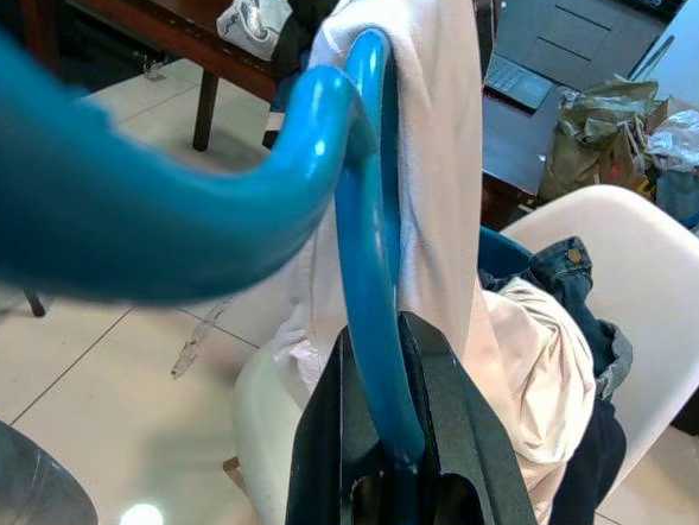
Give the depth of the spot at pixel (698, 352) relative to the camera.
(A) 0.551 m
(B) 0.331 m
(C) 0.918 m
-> (A)
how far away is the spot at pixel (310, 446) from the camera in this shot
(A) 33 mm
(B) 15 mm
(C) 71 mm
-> (C)
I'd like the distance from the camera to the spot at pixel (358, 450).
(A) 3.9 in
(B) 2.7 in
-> (B)
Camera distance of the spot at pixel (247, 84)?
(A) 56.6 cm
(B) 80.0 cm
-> (B)
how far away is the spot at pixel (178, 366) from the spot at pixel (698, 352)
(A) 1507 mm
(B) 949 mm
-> (B)
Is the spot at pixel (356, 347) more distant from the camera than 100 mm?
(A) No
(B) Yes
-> (A)
